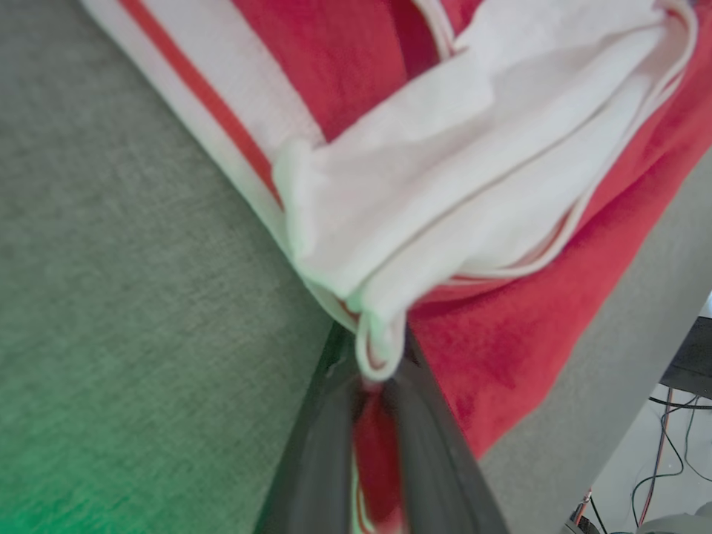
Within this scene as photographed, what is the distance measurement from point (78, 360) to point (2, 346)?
0.012 meters

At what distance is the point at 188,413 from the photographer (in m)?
0.080

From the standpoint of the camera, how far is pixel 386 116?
8.9 cm

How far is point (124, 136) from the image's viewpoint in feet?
0.228

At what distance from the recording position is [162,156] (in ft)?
0.239

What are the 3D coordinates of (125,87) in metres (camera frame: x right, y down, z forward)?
(-0.044, -0.034, 0.069)

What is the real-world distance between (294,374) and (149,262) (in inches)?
1.63

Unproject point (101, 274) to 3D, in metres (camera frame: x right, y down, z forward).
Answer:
(-0.048, 0.001, 0.070)

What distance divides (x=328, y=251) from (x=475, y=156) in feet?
0.151

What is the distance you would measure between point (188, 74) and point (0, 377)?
0.213 feet

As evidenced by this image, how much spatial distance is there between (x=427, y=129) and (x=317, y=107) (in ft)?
0.097

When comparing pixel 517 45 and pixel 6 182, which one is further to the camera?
pixel 517 45

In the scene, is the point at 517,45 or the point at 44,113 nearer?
the point at 44,113

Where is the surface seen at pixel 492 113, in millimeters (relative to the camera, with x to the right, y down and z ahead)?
(38, -43, 99)

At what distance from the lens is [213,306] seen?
8.0 cm

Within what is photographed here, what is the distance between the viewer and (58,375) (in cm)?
6.9

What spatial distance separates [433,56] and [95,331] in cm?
10.0

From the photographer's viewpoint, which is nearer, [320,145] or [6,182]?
[6,182]

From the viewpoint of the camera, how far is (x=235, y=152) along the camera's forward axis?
0.078 m

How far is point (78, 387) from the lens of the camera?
70 millimetres

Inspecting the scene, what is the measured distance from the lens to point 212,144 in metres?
0.075
